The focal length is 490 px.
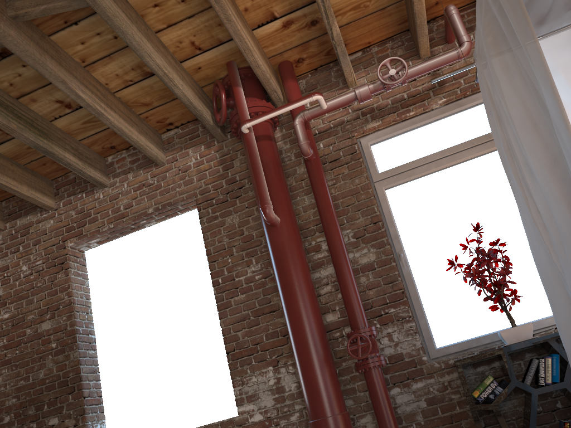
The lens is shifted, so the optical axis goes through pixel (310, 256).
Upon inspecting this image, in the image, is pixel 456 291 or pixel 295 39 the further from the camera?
pixel 295 39

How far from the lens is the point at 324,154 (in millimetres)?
3862

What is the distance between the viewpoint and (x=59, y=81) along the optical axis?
3.18 meters

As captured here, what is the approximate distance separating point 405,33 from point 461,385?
2717 mm

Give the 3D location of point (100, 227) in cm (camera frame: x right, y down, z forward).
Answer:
(-184, -26, 431)

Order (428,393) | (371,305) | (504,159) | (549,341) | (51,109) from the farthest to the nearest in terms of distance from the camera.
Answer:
1. (51,109)
2. (371,305)
3. (428,393)
4. (549,341)
5. (504,159)

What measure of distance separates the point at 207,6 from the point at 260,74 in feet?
1.83

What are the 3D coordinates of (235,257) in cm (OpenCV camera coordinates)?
(-59, 1, 388)

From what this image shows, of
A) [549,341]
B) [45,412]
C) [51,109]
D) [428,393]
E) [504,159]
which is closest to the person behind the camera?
[504,159]

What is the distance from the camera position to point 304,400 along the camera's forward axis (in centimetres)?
347

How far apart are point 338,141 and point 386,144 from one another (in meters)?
0.37

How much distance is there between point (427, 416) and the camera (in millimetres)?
3222

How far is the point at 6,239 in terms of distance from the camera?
15.1 ft

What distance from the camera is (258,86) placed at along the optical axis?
387 centimetres

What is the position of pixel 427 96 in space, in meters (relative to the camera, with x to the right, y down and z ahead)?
(0.89, -1.22, 3.73)

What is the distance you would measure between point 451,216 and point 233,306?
1765mm

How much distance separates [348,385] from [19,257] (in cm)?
324

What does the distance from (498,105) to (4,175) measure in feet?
12.7

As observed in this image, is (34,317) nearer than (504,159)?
No

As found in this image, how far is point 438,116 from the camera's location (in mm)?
3747

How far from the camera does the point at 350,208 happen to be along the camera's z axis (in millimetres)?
3702

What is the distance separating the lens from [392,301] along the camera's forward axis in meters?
3.45

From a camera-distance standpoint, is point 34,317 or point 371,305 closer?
point 371,305
